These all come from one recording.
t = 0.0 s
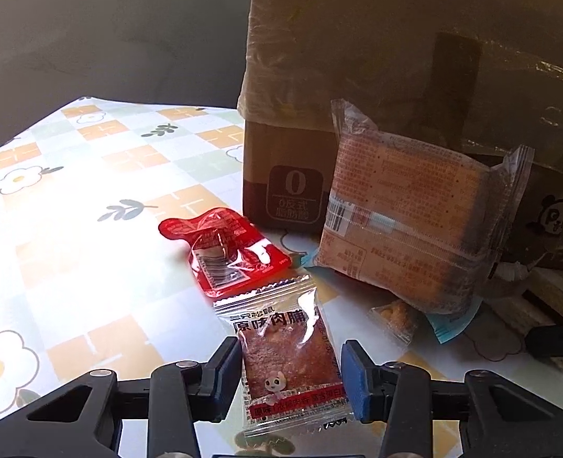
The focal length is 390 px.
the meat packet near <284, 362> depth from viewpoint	14.7 centimetres
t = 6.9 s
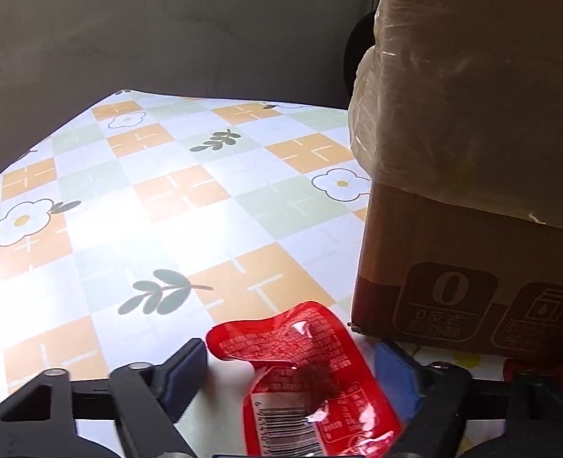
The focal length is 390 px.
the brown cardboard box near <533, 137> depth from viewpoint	9.4 centimetres
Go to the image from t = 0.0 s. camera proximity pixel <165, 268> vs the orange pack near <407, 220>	the orange pack near <407, 220>
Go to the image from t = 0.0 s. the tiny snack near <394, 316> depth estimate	20.9 centimetres
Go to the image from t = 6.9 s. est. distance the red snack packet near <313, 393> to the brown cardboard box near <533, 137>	11.4 centimetres
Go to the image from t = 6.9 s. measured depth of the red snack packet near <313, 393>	13.5 centimetres
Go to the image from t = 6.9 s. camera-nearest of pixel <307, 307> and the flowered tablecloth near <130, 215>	pixel <307, 307>
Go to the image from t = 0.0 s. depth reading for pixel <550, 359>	20.0 centimetres
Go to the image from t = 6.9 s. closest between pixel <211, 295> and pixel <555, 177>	pixel <555, 177>
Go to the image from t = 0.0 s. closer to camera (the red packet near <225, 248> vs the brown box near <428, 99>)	the brown box
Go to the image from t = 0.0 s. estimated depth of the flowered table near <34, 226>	27.7 centimetres
